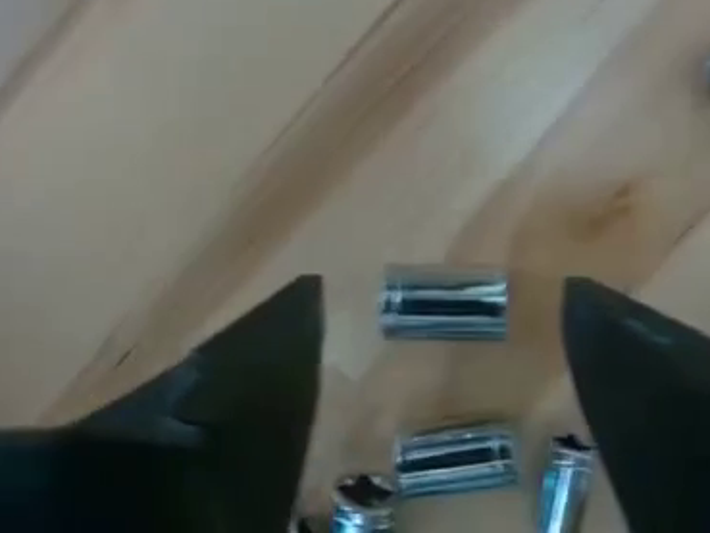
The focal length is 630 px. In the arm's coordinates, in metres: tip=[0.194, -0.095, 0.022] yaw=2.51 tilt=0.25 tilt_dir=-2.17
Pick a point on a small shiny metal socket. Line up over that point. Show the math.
Small shiny metal socket: pixel (441, 301)
Spot straight below the gripper: (434, 260)
Gap right in the picture ≈ 0.002 m
Gap up in the picture ≈ -0.007 m
Picture right, in the arm's axes = (cos(yaw), sin(yaw)) = (cos(2.51), sin(2.51)) = (-0.807, 0.590)
Picture up, in the arm's axes = (-sin(yaw), cos(yaw)) = (-0.590, -0.807)
Move = gap right × picture right + gap up × picture up = 0.002 × (-0.807, 0.590) + (-0.007) × (-0.590, -0.807) = (0.003, 0.007) m
Goal = tip + move = (0.194, -0.095) + (0.003, 0.007) = (0.197, -0.088) m
Length of the move = √(0.003² + 0.007²) = 0.008 m
Lined up to begin with (within 0.02 m)? 0.008 < 0.02, so yes
